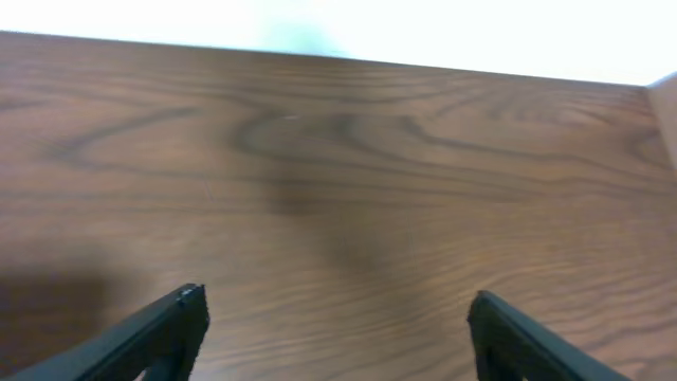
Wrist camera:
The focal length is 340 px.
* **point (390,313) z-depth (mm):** 294
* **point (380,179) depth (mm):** 327
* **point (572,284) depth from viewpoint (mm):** 354
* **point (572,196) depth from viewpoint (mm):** 388
